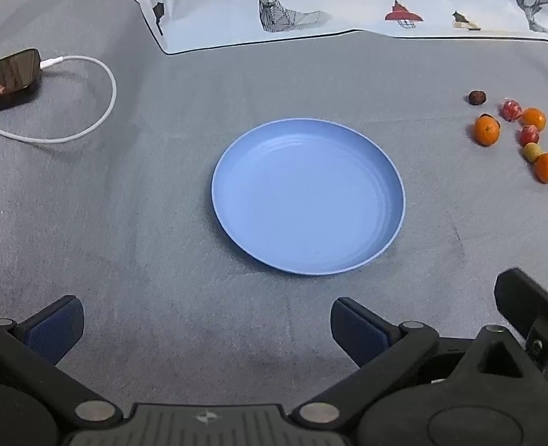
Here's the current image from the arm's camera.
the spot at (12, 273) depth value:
22.0 cm
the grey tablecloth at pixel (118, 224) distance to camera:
33.8 cm
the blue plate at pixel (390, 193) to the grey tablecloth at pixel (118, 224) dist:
27.9 cm
